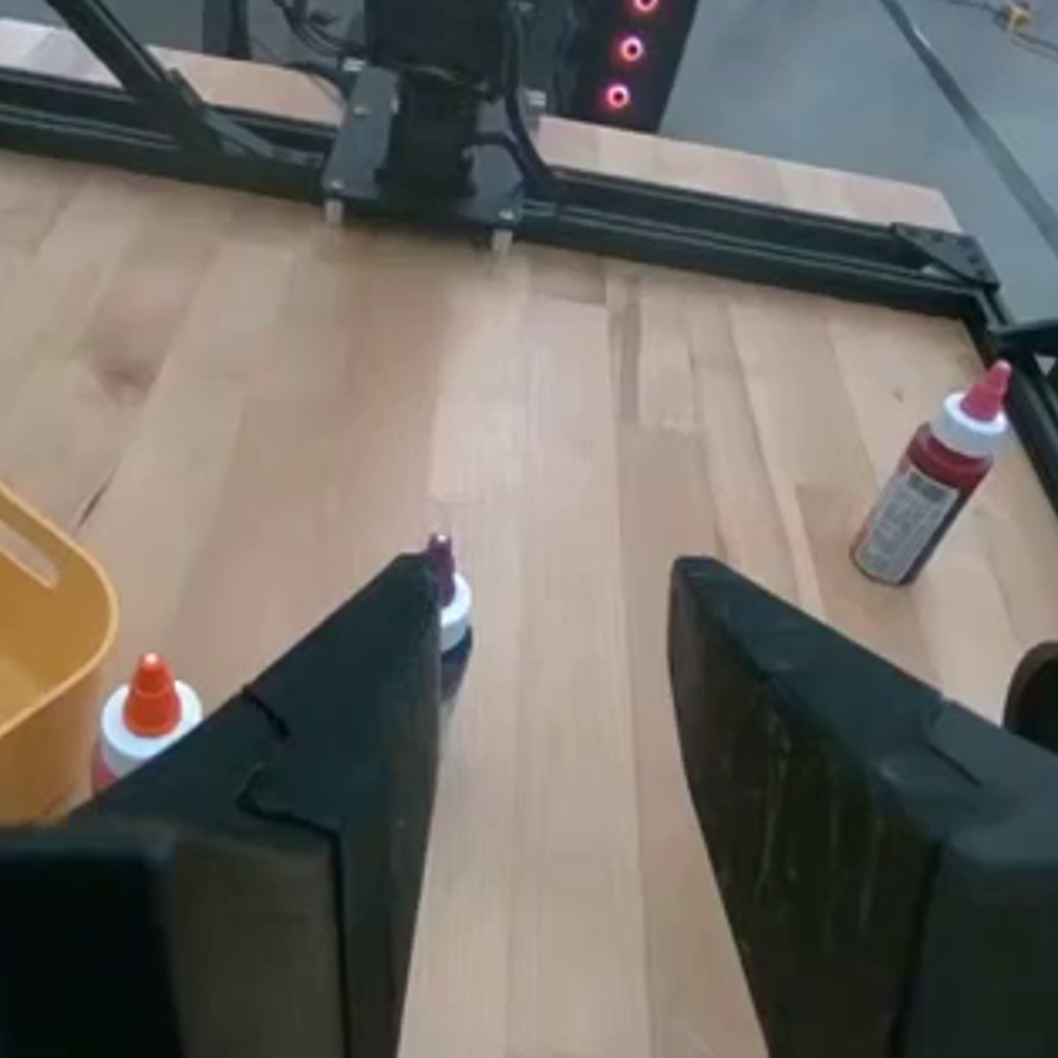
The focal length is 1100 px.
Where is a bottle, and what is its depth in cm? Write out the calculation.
Location: (941, 466)
Opposite edges: (870, 573), (1007, 369)
Apparent size = sqrt((1007 - 870)^2 + (573 - 369)^2) = 246 px
Actual size: about 11.3 cm
Depth = focal length * actual size / apparent size = 1100 * 11.3 / 246 = 50.5 cm
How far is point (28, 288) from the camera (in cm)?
58.9
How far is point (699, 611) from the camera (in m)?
0.093
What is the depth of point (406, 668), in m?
0.082
